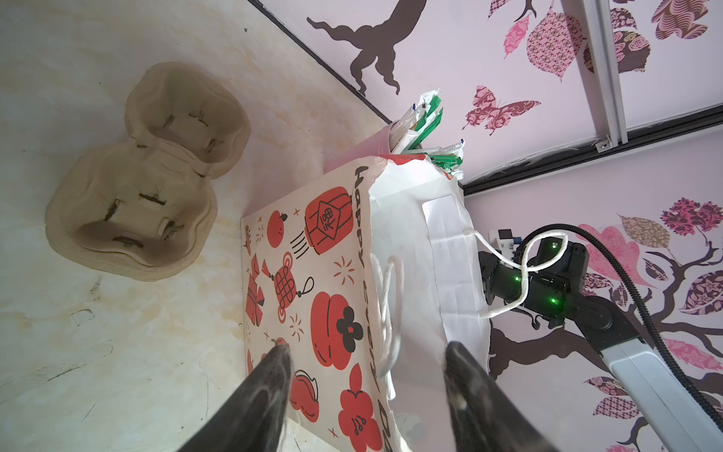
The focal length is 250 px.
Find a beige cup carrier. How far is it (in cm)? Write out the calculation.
Position in the image: (144, 187)
Edge pixels: (97, 269), (217, 82)
Span in pixels = sqrt((217 - 97)^2 + (269 - 82)^2) = 222 px
True span: about 21.8 cm
Depth = focal length * true span / span in pixels = 250 * 21.8 / 222 = 24.5 cm
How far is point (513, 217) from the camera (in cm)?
84.6
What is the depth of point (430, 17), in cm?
48.6
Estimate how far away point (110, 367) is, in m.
0.241
